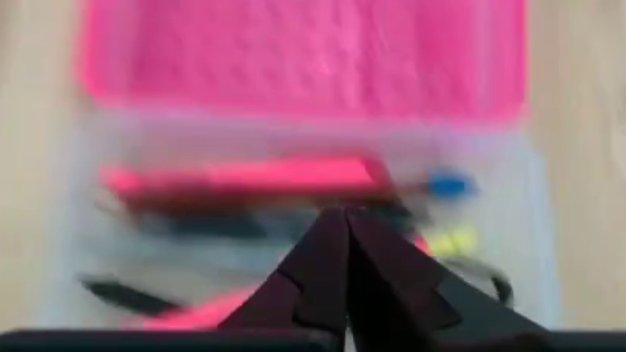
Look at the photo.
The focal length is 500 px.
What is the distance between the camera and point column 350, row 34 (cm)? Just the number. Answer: 24.6
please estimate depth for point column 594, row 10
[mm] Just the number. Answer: 278
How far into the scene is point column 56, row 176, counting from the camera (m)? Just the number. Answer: 0.211
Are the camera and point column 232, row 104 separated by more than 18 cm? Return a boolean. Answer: True
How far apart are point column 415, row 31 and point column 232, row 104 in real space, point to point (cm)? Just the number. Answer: 10.1
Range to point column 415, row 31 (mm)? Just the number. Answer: 253
